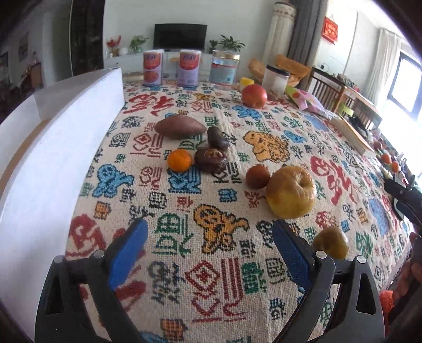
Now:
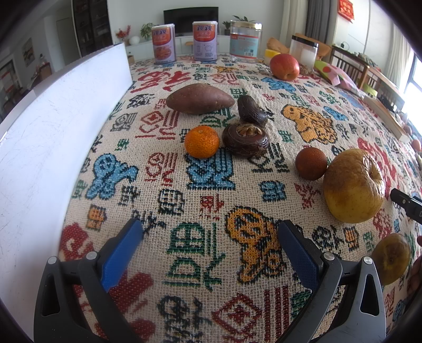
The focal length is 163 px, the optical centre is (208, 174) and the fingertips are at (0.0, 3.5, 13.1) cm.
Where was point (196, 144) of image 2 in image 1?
[175, 163]
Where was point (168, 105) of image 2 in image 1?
[154, 129]
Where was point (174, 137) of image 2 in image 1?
[160, 156]
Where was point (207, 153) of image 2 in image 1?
[183, 169]
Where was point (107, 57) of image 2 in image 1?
[108, 82]
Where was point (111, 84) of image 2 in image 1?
[108, 106]
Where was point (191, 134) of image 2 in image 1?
[172, 156]
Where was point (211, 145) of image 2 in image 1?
[186, 163]
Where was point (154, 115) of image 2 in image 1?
[144, 136]
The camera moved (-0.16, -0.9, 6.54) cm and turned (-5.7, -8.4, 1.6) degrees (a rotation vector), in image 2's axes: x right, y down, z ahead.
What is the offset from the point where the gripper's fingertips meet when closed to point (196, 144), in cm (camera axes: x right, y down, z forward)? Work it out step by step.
In image 1: (175, 163)
Lens distortion: small
Without the rotation = (175, 163) rotated by (5.7, 8.4, -1.6) degrees = (199, 147)
Parallax in x = 199 − 196 = 3 px, too small to triangulate
Depth by eye ≈ 13.7 cm
Right of the camera = (x − centre x) × depth ÷ focal length = (196 − 208) × 13.7 ÷ 163 = -1.0 cm
Down from the camera = (y − centre y) × depth ÷ focal length = (144 − 174) × 13.7 ÷ 163 = -2.5 cm
Offset = (right, down, depth) − fingertips = (-1.0, -2.5, 13.7) − (0.0, 3.5, 13.1) = (-1.0, -6.0, 0.6) cm
Is that point where the fingertips would close? no
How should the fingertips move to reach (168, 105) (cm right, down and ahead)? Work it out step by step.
In image 1: (154, 129)
Lens distortion: too large to triangulate
Depth by eye ≈ 17.8 cm
Right of the camera ≈ -4.9 cm
Down from the camera ≈ -8.3 cm
Offset = (right, down, depth) − fingertips = (-4.9, -8.3, 17.8) − (0.0, 3.5, 13.1) = (-4.9, -11.8, 4.7) cm
Is that point where the fingertips would close? no
